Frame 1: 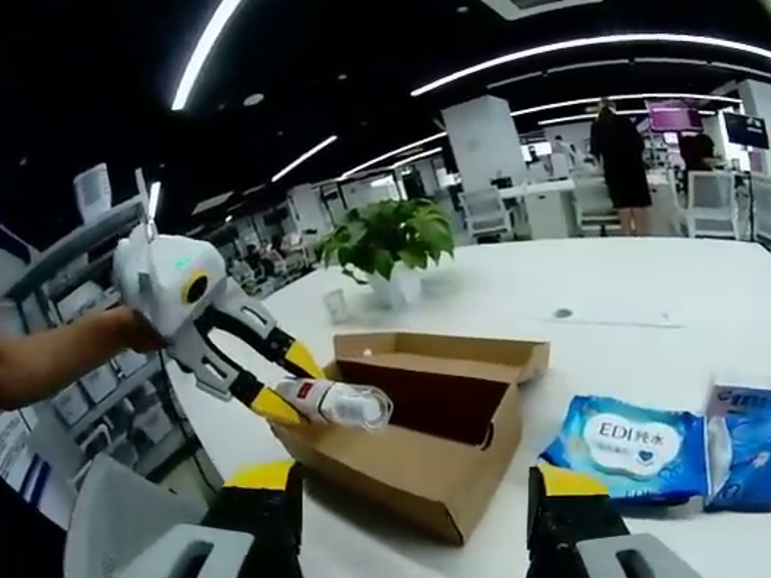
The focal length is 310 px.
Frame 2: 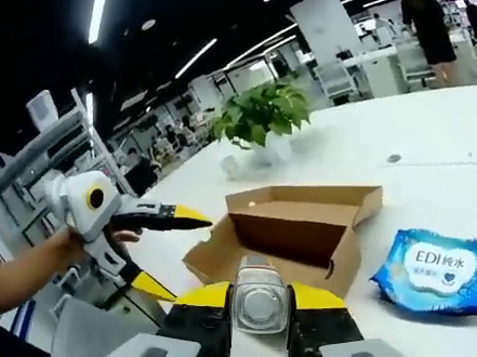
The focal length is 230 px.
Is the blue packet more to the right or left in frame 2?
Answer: right
